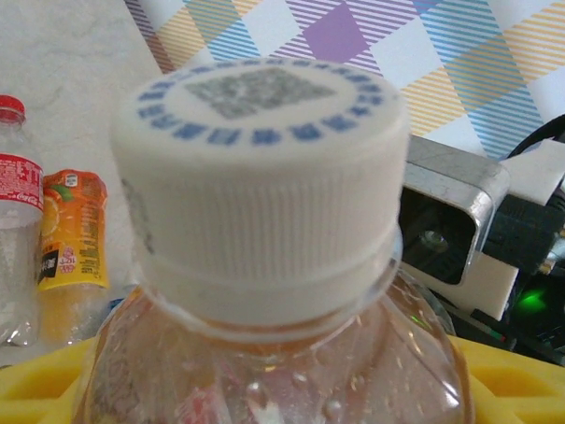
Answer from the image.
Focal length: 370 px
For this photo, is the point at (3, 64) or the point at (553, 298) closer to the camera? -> The point at (553, 298)
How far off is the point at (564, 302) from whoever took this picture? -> 20.4 cm
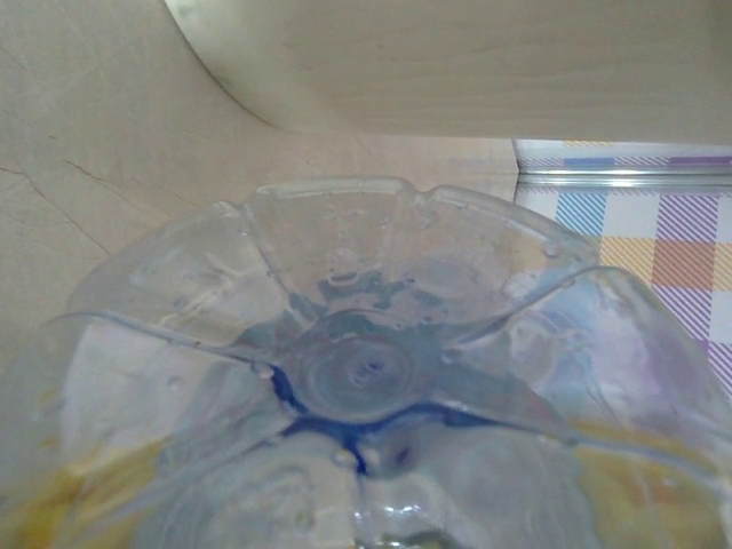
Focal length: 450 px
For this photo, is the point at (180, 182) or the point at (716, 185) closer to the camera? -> The point at (180, 182)
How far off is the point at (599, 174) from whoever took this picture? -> 86.4 cm
